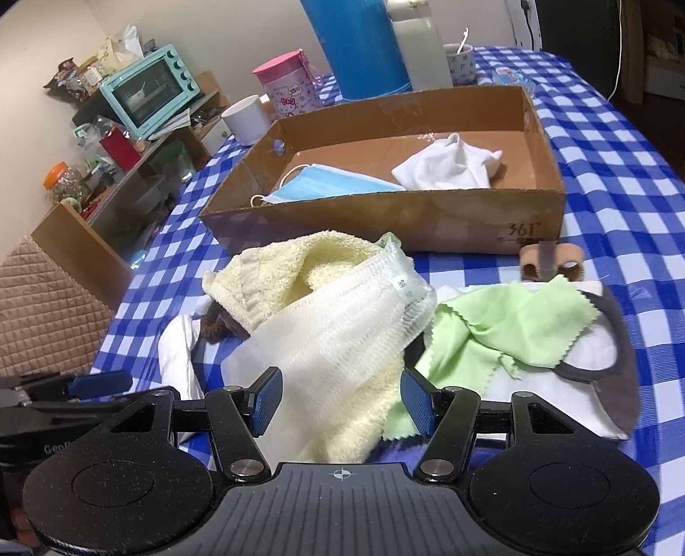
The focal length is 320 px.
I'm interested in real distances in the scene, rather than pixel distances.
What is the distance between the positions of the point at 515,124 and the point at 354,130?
8.41 inches

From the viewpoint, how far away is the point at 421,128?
1.238ft

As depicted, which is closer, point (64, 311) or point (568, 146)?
point (568, 146)

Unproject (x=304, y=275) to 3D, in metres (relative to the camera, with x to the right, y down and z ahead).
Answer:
(-0.026, -0.002, 0.227)

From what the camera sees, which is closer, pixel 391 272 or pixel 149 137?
pixel 391 272

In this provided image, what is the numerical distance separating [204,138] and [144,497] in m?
1.32

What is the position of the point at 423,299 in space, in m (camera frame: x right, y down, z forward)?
(0.043, 0.011, 0.170)

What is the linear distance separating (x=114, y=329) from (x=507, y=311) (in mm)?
476

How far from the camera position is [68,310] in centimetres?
71.8

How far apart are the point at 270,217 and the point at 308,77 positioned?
37.4 cm

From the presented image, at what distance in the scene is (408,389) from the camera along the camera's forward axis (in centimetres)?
11.7

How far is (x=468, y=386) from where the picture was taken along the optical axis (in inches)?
6.41

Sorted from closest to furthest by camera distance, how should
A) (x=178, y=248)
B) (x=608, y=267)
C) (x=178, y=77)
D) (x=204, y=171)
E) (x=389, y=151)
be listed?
(x=608, y=267) < (x=389, y=151) < (x=178, y=248) < (x=204, y=171) < (x=178, y=77)

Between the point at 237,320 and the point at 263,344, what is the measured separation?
0.179 ft

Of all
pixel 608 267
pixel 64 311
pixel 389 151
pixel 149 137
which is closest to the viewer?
pixel 608 267

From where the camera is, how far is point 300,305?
192mm

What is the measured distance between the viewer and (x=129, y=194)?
1.03 m

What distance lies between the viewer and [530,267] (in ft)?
0.68

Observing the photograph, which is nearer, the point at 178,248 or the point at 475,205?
the point at 475,205

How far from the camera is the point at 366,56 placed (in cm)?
41.9

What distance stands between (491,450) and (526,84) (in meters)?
0.48

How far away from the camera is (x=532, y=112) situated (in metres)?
0.25

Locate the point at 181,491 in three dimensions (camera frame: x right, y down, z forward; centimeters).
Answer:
(-2.9, 3.7, 4.3)
